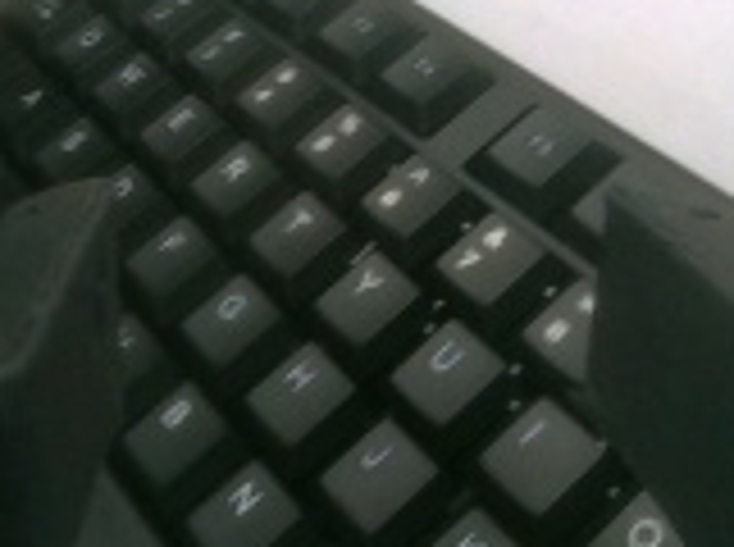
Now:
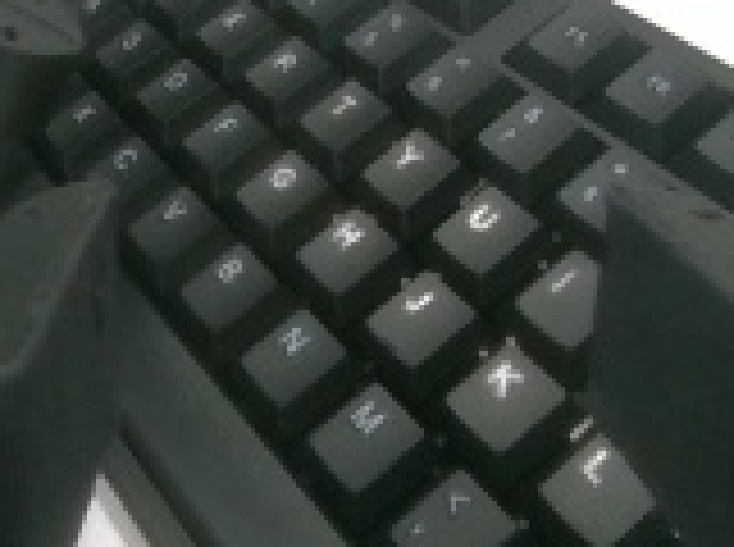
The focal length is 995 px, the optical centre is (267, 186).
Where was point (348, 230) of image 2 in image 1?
[300, 370]
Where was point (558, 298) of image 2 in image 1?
[524, 456]
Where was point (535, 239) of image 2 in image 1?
[500, 384]
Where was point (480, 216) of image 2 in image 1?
[441, 356]
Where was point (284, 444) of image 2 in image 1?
out of view
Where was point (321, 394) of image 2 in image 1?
out of view
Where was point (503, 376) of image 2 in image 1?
out of view
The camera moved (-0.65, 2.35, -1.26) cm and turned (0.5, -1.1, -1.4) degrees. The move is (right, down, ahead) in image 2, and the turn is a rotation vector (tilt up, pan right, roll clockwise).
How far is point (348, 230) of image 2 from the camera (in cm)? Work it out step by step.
Match in image 1: (300, 370)
Lens distortion: small
With the camera's turn undone = (300, 370) rotated by (-0.5, 1.1, 1.4) degrees = (315, 380)
Parallax in y = 380 - 230 = 150 px
Pixels from centre = 380 - 186 = 194 px
Depth = (focal length * move down - pixels from centre * move ahead) / parallax = (995 * 2.35 - 194 * (-1.26)) / 150 = (2338.25 - (-244.44)) / 150 = 2582.69 / 150 = 17.2 cm
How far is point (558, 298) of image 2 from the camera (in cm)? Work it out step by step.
Match in image 1: (524, 456)
Lens distortion: small
With the camera's turn undone = (524, 456) rotated by (-0.5, 1.1, 1.4) degrees = (538, 473)
Parallax in y = 473 - 298 = 175 px
Pixels from centre = 473 - 186 = 287 px
Depth = (focal length * move down - pixels from centre * move ahead) / parallax = (995 * 2.35 - 287 * (-1.26)) / 175 = (2338.25 - (-361.62)) / 175 = 2699.87 / 175 = 15.4 cm
